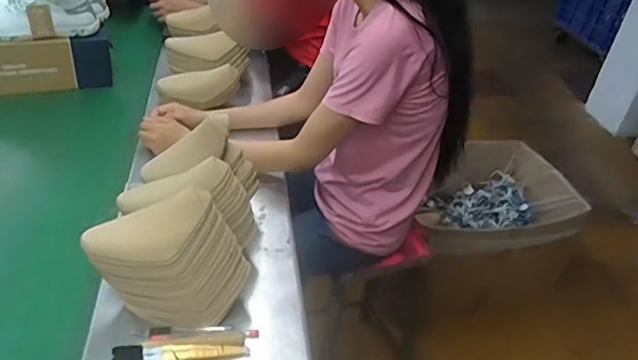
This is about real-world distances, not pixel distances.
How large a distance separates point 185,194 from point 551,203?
54.47 inches

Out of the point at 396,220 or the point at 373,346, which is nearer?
the point at 396,220

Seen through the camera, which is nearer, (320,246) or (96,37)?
(320,246)

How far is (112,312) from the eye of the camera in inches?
29.20

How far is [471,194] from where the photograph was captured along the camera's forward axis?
1.936 m

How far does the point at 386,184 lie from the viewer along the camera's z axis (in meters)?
1.046

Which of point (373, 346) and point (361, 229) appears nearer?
point (361, 229)

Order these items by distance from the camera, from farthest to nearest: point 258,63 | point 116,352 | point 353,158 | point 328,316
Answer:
point 258,63
point 328,316
point 353,158
point 116,352

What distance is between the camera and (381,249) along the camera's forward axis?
43.50 inches

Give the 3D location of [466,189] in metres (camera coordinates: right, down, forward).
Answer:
(0.544, 0.034, 1.957)

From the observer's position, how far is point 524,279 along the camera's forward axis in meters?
1.607

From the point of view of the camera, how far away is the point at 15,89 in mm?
1216

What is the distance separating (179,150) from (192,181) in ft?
0.324

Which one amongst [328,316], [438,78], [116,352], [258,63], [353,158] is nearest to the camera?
[116,352]

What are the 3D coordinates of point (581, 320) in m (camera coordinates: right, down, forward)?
(0.823, 0.440, 1.666)

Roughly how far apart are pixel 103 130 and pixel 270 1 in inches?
25.23

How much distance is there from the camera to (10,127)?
121.3 centimetres

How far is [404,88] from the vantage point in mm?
890

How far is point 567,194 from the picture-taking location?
5.717ft

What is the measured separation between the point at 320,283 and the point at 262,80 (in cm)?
57.7

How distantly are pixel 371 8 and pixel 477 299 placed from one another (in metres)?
1.040

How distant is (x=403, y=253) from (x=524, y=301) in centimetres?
66.6

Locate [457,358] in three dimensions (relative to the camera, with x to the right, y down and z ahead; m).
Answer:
(0.437, 0.562, 1.673)
